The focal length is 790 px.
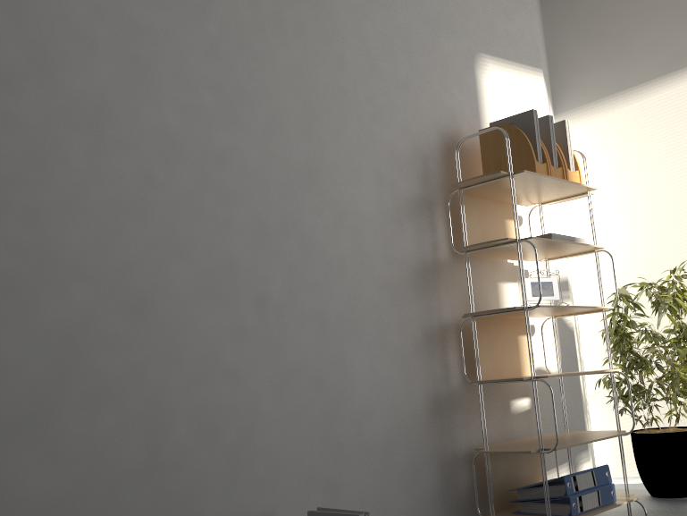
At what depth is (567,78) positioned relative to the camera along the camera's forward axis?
15.4 feet

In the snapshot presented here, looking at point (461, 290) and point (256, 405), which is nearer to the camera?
point (256, 405)

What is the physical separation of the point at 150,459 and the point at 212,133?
96cm

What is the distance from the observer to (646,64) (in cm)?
456

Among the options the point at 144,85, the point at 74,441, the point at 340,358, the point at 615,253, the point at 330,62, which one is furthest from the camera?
the point at 615,253

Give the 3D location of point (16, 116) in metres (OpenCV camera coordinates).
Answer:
(-0.82, -0.35, 2.01)

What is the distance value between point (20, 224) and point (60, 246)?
0.11m

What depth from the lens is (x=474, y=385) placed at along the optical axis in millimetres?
3136

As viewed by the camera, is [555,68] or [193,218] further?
[555,68]

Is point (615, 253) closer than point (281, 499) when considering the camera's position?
No

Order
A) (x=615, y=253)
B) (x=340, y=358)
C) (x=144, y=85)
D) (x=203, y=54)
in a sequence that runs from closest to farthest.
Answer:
1. (x=144, y=85)
2. (x=203, y=54)
3. (x=340, y=358)
4. (x=615, y=253)

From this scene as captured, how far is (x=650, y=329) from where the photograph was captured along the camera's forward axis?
172 inches

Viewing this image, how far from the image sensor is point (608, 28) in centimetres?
465

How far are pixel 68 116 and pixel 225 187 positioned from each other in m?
0.51

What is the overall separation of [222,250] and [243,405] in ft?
1.51

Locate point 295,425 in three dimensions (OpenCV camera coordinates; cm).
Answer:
(-15, 52, 247)

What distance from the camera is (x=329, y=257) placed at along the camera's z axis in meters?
2.69

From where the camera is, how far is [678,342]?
154 inches

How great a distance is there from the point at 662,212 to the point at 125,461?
11.3ft

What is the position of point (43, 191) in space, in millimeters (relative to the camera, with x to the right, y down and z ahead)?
(-755, -167, 2030)

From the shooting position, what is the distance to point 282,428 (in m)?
2.44

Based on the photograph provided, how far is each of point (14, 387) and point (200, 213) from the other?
2.35 feet

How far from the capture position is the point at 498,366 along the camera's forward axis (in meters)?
3.16
